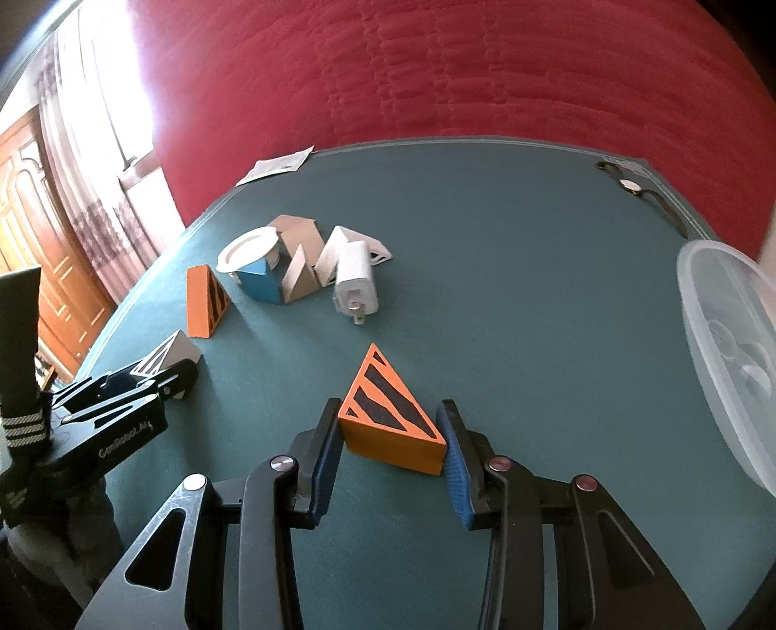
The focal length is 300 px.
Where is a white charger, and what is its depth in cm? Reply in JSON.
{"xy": [354, 287], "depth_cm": 17.3}
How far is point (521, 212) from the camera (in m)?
0.24
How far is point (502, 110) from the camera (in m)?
0.38
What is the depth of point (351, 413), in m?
0.10
